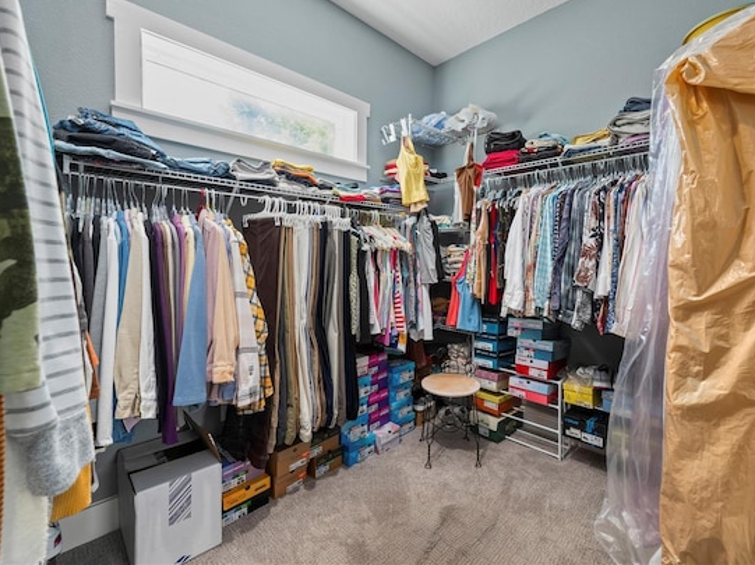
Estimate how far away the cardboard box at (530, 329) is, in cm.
240.8
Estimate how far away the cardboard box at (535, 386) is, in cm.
234.2
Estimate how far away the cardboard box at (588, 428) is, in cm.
215.8
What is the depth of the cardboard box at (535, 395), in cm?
233.2
